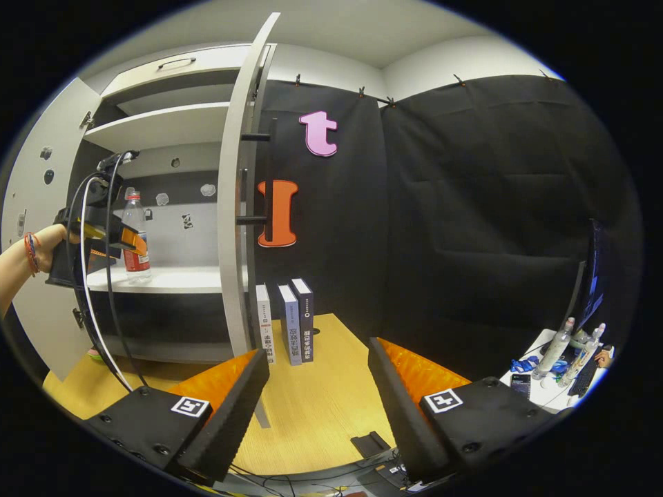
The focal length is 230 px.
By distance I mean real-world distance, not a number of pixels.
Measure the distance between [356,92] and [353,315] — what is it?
143.8 cm

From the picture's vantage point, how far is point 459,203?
2.621ft

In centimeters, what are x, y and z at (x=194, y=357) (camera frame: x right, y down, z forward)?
(-34.3, 31.6, 41.6)

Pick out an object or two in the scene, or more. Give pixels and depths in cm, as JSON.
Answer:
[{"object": "wooden table", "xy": [319, 400], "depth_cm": 46.1}]

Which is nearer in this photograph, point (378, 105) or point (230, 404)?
point (230, 404)

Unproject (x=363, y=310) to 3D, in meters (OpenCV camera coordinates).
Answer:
(0.177, 0.379, 1.134)

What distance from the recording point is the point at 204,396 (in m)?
0.067

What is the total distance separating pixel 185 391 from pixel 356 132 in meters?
1.218

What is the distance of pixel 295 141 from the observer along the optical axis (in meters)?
0.899

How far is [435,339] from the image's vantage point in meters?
0.888

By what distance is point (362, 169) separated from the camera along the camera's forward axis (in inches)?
40.40

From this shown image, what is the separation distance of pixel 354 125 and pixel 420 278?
936 mm

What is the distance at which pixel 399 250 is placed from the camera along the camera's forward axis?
3.479 feet

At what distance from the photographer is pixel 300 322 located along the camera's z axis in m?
0.606

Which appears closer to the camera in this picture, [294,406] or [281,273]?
[294,406]

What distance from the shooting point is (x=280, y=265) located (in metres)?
0.959

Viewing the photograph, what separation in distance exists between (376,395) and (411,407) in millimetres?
589

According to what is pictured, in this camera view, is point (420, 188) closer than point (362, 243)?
Yes
